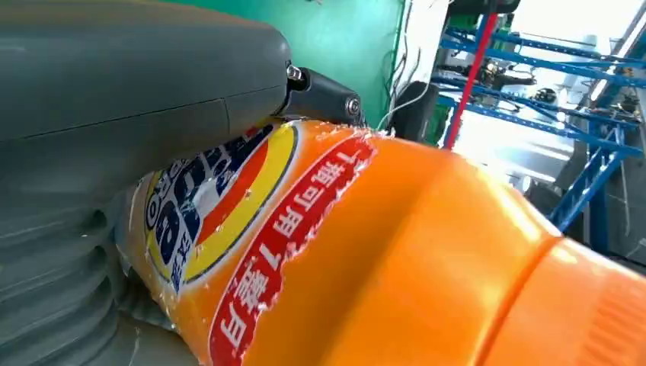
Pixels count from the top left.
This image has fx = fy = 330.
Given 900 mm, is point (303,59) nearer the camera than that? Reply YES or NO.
YES

